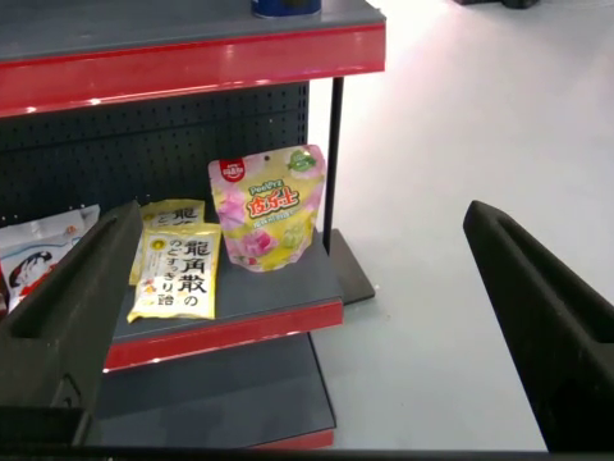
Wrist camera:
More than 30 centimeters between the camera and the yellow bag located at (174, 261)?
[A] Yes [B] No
A
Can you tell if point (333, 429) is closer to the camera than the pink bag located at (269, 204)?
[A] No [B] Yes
A
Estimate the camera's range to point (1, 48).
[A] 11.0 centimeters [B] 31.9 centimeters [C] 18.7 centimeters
B
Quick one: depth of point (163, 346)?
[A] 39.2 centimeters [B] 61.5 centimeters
B
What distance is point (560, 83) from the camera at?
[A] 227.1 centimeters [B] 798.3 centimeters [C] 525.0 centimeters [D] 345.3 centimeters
A
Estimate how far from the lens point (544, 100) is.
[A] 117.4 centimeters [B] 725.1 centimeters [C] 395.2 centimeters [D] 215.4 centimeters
D
